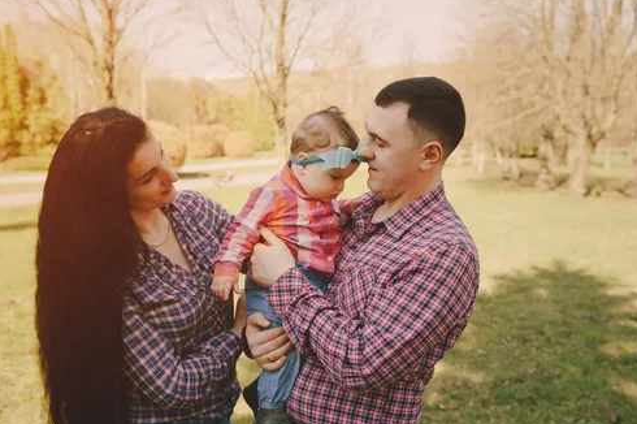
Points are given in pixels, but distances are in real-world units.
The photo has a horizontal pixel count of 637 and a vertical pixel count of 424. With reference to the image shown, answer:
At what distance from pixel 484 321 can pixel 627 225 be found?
9.24 metres

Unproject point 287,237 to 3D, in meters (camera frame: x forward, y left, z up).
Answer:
(2.21, 0.13, -0.11)

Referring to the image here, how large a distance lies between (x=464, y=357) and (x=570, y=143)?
706 inches

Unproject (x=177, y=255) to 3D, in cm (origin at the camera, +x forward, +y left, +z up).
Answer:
(209, 58, -18)

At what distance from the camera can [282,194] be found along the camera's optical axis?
225cm

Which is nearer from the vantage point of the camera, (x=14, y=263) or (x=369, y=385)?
(x=369, y=385)

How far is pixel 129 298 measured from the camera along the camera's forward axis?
1.83 metres

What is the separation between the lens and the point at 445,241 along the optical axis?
1.73m

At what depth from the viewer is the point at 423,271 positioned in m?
1.69

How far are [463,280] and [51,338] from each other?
1481mm

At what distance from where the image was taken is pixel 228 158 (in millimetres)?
41344

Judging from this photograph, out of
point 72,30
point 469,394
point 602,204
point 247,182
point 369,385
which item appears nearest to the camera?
point 369,385

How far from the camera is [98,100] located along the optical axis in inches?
363

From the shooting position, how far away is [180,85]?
193ft

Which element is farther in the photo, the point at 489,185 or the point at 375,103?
the point at 489,185

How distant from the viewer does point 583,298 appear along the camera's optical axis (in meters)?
7.93

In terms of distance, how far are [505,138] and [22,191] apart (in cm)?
2110

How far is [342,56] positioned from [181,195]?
10.9m

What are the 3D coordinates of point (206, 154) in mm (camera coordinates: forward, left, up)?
(40207, 8874, 4569)

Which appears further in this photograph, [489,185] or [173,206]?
[489,185]

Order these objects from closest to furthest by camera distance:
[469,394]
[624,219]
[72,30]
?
[469,394]
[72,30]
[624,219]

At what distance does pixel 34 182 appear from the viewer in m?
20.3

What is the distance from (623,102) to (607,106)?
0.76m
